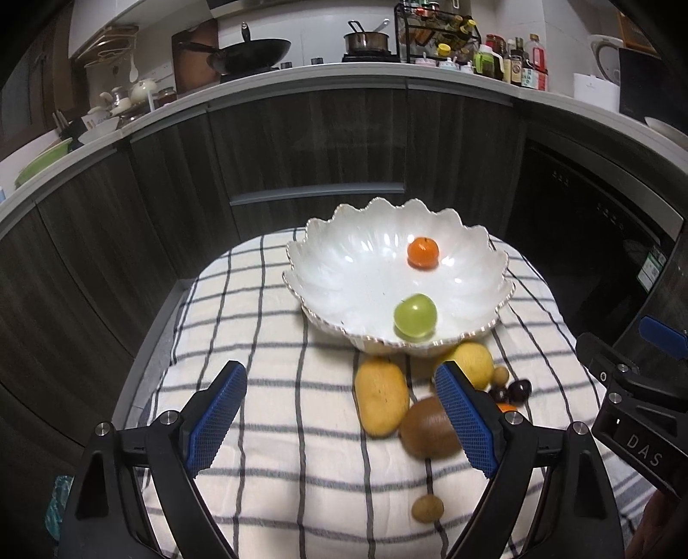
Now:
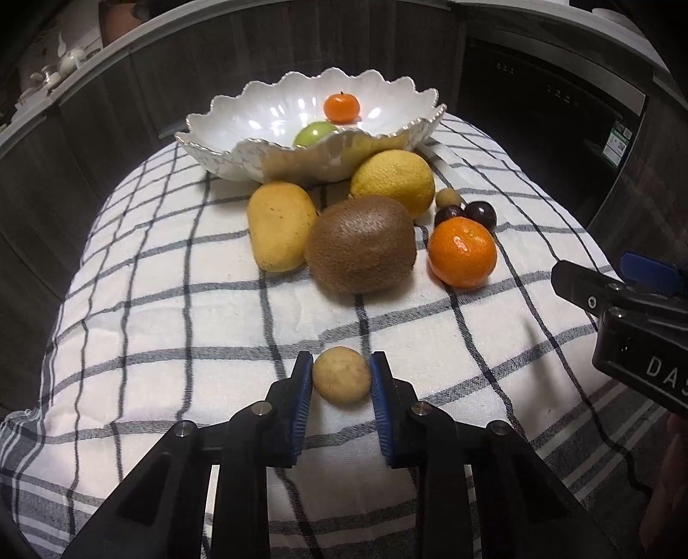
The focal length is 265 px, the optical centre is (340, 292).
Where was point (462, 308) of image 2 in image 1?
hidden
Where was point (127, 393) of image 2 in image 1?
[245, 495]
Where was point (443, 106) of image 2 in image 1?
[512, 289]
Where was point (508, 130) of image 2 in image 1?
[558, 244]
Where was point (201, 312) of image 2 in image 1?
[314, 452]
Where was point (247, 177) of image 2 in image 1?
[349, 344]
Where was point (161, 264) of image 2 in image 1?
[272, 398]
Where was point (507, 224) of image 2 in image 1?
[538, 390]
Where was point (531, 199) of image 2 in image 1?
[563, 356]
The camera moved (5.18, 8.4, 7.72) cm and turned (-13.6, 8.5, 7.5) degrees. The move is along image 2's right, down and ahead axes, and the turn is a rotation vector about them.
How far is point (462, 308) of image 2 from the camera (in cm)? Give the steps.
In image 1: hidden, so can't triangulate
Estimated depth ≈ 15.3 cm
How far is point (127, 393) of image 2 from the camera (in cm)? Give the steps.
In image 1: (245, 495)
Lens distortion: too large to triangulate
Estimated depth ≈ 12.3 cm
